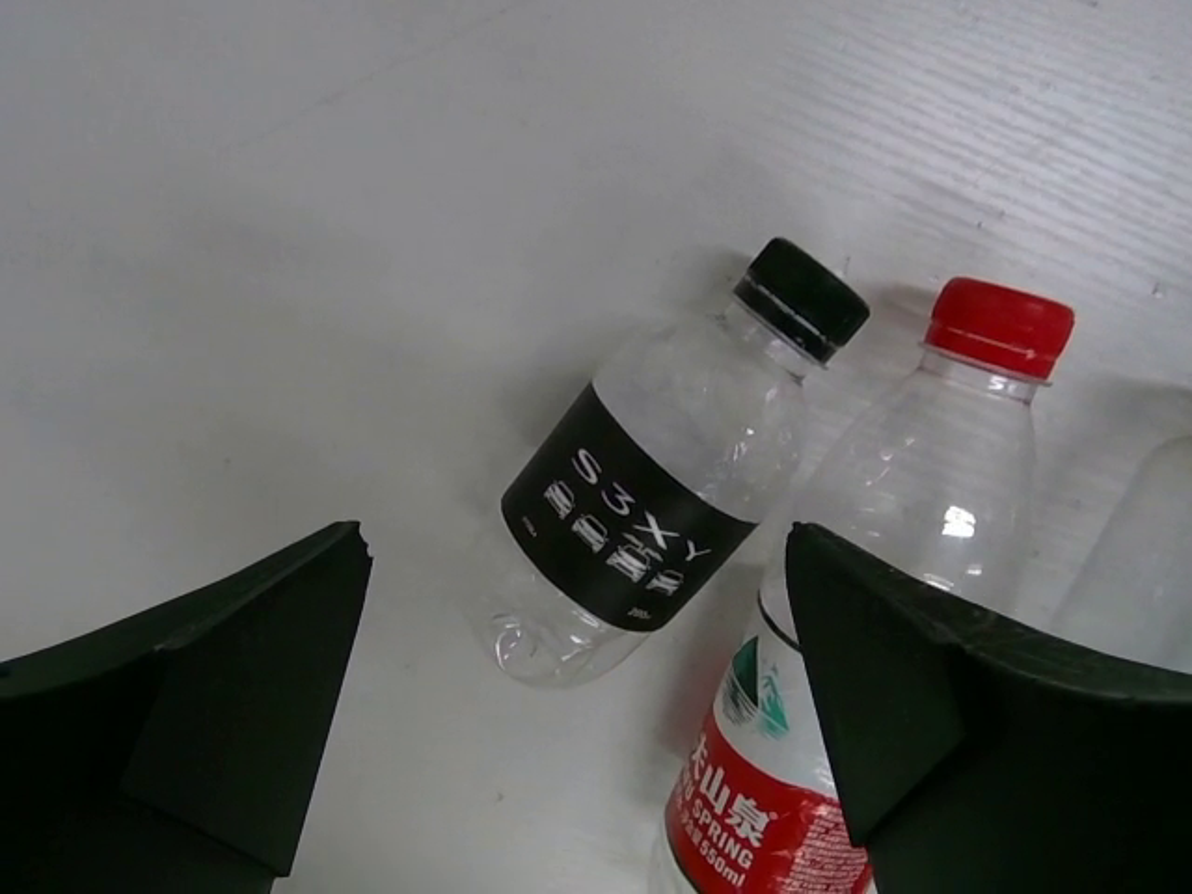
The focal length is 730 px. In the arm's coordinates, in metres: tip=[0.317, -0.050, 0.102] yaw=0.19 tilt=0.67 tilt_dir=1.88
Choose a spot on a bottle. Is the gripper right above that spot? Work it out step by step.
Bottle: pixel (673, 455)
Going straight down, the gripper lands at: (589, 494)
Gap right in the image ≈ 0.020 m
Gap up in the image ≈ 0.009 m
Image right, in the arm's axes = (cos(yaw), sin(yaw)) = (cos(0.19), sin(0.19)) = (0.982, 0.189)
Image up, in the arm's axes = (-sin(yaw), cos(yaw)) = (-0.189, 0.982)
Move = gap right × image right + gap up × image up = 0.020 × (0.982, 0.189) + 0.009 × (-0.189, 0.982) = (0.018, 0.013) m
Goal = tip + move = (0.317, -0.050) + (0.018, 0.013) = (0.335, -0.037) m
Length of the move = √(0.018² + 0.013²) = 0.022 m
Lined up (within 0.02 m)? 0.022 ≥ 0.02, so no
